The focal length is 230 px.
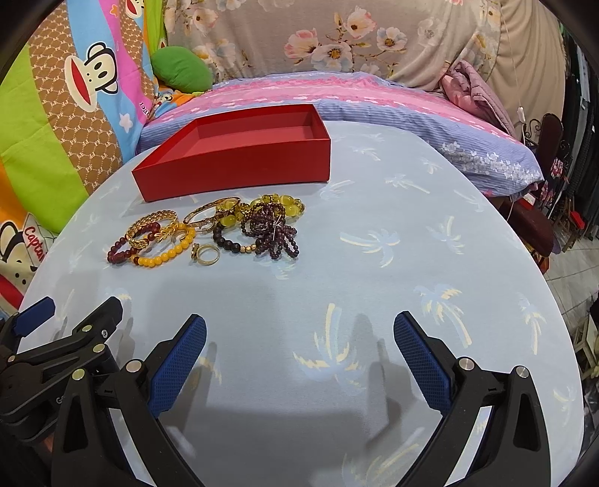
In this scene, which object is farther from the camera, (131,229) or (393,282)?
(131,229)

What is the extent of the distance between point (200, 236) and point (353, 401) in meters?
0.181

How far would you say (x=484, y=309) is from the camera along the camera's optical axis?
0.433ft

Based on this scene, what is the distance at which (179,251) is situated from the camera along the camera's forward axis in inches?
7.27

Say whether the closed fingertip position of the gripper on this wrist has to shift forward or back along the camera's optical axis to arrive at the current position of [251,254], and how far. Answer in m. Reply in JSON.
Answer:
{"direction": "forward", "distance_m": 0.053}

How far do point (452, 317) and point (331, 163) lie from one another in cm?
23.1

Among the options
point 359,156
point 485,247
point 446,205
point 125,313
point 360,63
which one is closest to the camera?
point 125,313

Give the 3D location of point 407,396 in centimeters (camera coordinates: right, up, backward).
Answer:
(6.0, -8.1, -10.2)

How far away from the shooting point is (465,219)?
0.202 meters

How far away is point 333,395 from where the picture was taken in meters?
0.108

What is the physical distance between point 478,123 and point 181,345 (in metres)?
0.977

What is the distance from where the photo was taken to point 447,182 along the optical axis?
25.5cm

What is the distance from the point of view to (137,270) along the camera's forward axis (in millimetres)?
174

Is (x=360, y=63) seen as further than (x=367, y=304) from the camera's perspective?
Yes

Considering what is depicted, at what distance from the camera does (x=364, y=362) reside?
120 millimetres

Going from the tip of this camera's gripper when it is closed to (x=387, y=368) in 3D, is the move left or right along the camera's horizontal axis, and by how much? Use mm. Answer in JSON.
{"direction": "right", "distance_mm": 49}

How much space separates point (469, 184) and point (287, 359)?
1.066 ft

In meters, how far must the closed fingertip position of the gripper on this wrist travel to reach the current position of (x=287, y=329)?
0.017

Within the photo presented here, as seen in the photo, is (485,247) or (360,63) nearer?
(485,247)

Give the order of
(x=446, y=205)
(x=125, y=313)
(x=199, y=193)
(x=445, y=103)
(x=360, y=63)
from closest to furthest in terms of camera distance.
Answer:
(x=125, y=313)
(x=446, y=205)
(x=199, y=193)
(x=445, y=103)
(x=360, y=63)

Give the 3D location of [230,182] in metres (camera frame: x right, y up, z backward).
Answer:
(-0.079, 0.078, -0.244)

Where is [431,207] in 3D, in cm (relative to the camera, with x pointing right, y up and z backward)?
(13.9, 4.8, -21.6)

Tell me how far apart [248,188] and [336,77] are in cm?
101.0

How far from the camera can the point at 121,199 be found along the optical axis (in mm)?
270

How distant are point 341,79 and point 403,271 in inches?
41.71

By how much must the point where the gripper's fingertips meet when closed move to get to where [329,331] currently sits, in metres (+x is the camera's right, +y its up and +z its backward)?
(0.016, -0.012, -0.006)

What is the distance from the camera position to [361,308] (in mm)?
144
